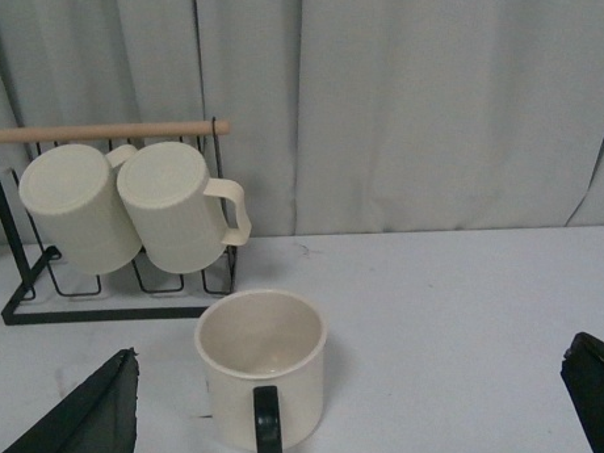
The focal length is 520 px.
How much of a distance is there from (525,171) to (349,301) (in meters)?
0.26

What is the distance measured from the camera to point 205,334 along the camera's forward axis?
0.38 meters

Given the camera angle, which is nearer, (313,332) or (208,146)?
(313,332)

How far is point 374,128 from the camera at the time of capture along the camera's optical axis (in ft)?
1.83

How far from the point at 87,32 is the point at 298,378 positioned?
37.6 centimetres

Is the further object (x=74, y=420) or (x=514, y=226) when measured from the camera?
(x=514, y=226)

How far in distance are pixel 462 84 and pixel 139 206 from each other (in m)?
0.34

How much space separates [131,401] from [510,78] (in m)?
0.54

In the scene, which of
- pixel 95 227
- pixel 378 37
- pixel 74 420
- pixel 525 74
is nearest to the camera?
pixel 74 420

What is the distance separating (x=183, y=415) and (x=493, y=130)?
0.42m

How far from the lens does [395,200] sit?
0.62 metres

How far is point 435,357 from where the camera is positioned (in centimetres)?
46.5

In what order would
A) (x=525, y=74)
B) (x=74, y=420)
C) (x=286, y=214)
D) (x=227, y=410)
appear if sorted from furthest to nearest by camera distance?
1. (x=286, y=214)
2. (x=525, y=74)
3. (x=227, y=410)
4. (x=74, y=420)

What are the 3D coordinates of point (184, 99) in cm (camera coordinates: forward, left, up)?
(52.3, 11.8, 12.8)

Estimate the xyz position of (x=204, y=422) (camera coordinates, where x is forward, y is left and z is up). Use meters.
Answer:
(0.407, 0.077, -0.154)

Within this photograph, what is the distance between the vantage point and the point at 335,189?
0.60m

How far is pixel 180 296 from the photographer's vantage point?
535 mm

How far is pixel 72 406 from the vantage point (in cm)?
8.0

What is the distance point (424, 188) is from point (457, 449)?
0.31 metres

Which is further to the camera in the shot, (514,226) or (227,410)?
(514,226)

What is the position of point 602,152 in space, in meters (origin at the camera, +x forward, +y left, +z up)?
(0.595, -0.338, 0.083)

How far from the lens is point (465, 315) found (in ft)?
1.69

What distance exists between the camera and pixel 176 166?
430mm
